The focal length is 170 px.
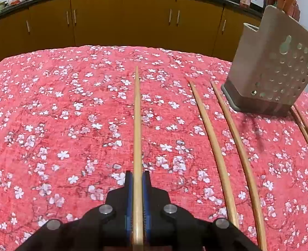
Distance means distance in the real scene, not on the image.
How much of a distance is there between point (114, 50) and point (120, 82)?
107 mm

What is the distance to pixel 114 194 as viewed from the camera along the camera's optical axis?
88mm

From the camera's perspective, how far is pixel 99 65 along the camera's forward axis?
9.31 inches

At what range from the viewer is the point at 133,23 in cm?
107.0

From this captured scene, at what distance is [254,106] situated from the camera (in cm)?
20.2

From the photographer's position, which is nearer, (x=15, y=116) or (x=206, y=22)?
(x=15, y=116)

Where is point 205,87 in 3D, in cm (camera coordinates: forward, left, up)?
(23.0, -7.5, 5.5)

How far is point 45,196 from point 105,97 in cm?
12.6

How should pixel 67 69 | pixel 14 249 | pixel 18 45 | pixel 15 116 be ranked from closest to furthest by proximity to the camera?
pixel 14 249 < pixel 15 116 < pixel 67 69 < pixel 18 45

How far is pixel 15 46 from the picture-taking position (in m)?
0.987

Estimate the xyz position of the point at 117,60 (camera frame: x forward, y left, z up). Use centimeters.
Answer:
(25.2, 5.7, 10.5)

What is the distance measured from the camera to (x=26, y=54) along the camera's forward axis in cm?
26.7

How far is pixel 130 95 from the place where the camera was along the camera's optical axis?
19.5 centimetres

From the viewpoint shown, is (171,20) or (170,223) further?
(171,20)

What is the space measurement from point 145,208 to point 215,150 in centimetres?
9.7

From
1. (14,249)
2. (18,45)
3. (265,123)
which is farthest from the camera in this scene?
(18,45)

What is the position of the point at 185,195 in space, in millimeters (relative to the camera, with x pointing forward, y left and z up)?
(122, -25, -54)

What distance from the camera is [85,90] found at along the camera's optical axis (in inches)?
7.67

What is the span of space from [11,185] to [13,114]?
0.326 feet

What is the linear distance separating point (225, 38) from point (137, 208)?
1463mm

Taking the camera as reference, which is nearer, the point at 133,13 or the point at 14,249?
the point at 14,249

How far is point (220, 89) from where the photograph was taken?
234 millimetres

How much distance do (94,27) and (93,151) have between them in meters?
1.248
